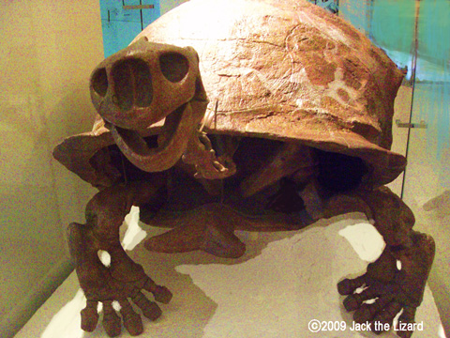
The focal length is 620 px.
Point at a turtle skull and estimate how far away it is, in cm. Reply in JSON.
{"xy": [150, 100], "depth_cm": 99.6}
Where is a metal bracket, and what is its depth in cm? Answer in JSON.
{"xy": [411, 124], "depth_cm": 183.9}
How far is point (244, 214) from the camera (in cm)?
173.2
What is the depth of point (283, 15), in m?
1.585
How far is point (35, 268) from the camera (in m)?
1.668
